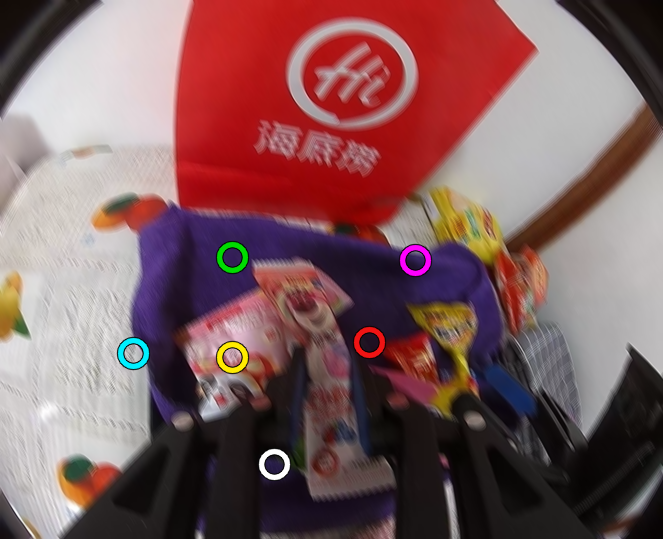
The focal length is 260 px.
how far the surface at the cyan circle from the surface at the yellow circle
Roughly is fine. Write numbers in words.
Eighty-six millimetres
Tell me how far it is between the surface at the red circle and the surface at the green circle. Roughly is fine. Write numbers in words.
One hundred thirty-one millimetres
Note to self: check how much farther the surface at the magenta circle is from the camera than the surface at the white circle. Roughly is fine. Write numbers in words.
One hundred seven millimetres
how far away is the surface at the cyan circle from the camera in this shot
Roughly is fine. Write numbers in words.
One hundred thirty-six millimetres
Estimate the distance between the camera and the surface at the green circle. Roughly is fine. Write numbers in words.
One hundred eighty-two millimetres
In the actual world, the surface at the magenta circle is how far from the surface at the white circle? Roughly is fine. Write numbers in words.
Two hundred nineteen millimetres
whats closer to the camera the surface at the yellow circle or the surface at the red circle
The surface at the yellow circle
